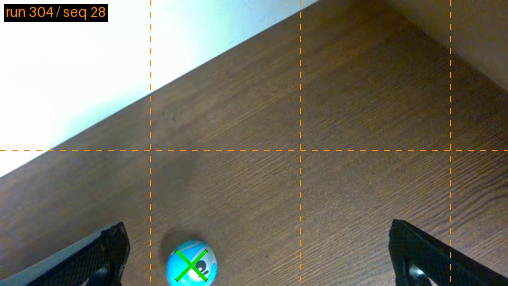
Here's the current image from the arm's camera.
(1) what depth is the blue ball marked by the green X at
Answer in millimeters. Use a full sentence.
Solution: The blue ball marked by the green X lies at roughly 281 mm from the camera.
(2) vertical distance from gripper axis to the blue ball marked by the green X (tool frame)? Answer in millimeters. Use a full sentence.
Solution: In the wrist view, the vertical jog that puts the tool tip in line with the blue ball marked by the green X is 169 mm down.
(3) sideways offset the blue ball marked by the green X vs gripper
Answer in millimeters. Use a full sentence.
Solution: The lateral shift required before the jaws line up with the blue ball marked by the green X is 67 mm to the left.
